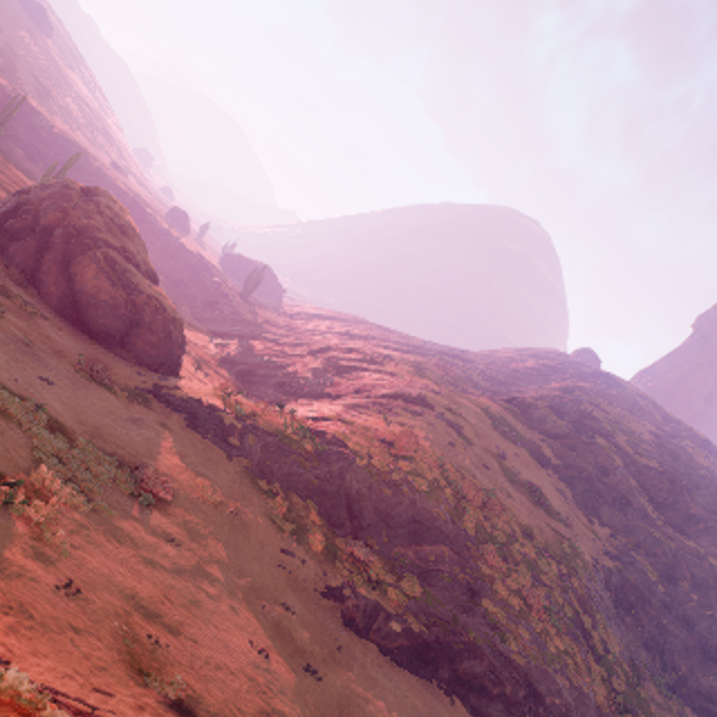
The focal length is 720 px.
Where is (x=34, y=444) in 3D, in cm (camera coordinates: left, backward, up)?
(823, -1727, -221)

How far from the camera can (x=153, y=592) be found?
15483 millimetres

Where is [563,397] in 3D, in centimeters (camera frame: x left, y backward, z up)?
(-1810, -6709, -404)

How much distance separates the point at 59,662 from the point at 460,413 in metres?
38.0

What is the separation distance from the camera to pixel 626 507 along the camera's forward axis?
5464cm

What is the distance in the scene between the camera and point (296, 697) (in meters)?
16.6

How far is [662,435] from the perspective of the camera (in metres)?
71.8

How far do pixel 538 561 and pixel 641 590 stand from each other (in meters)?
14.9

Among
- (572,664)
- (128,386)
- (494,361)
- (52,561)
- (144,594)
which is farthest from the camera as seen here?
(494,361)

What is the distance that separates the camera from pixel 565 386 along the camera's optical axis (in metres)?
71.2

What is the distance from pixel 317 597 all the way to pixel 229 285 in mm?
54426

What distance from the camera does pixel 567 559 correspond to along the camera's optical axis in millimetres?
39967

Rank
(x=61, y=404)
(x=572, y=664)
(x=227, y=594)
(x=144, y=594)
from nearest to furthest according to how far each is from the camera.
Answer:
1. (x=144, y=594)
2. (x=227, y=594)
3. (x=61, y=404)
4. (x=572, y=664)

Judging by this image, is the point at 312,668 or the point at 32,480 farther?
the point at 312,668

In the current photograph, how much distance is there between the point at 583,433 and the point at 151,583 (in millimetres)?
50172

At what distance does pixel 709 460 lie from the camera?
70.7 meters

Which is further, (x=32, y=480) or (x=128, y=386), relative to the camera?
(x=128, y=386)

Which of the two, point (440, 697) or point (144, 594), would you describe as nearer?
point (144, 594)

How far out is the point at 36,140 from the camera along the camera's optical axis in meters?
70.0

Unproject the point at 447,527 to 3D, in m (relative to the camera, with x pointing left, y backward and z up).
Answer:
(-3.87, -31.87, -7.70)

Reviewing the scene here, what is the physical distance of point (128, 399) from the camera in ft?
87.1

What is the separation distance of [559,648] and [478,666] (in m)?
6.25

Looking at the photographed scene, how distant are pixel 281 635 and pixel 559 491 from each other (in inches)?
1386
